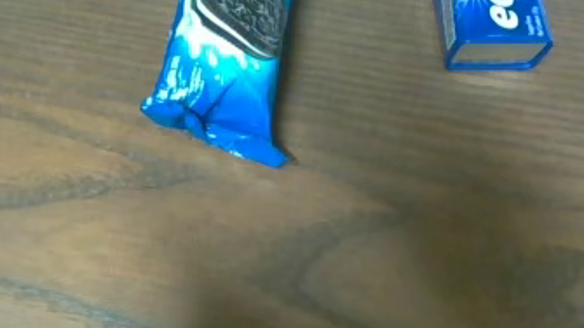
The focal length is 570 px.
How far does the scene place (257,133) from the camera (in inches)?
8.22

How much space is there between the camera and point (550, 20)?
10.90 inches

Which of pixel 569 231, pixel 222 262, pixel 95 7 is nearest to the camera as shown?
pixel 222 262

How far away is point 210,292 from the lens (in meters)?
0.20

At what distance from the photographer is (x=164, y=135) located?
22.9 cm

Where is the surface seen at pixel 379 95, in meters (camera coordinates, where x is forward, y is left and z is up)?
(0.249, -0.036, 0.029)

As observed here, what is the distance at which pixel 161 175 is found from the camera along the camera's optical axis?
22.1 centimetres

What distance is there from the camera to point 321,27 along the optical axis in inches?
10.29

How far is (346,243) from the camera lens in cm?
21.8

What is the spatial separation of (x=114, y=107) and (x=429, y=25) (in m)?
0.14

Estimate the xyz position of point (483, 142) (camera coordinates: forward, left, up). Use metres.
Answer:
(0.244, -0.077, 0.008)

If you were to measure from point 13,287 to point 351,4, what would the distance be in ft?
0.62

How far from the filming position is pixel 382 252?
0.716 ft

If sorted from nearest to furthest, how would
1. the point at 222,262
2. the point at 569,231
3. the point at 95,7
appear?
the point at 222,262
the point at 569,231
the point at 95,7

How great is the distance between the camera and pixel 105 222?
0.21 metres

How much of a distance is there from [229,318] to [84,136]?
0.10 metres

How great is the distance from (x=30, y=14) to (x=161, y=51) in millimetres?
64

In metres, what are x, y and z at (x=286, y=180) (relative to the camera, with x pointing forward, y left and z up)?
(0.226, 0.003, -0.007)

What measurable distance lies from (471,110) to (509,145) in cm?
2.1

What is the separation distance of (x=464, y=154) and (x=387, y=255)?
5.6 cm

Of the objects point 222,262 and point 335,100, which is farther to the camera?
point 335,100

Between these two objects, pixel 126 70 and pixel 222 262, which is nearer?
pixel 222 262
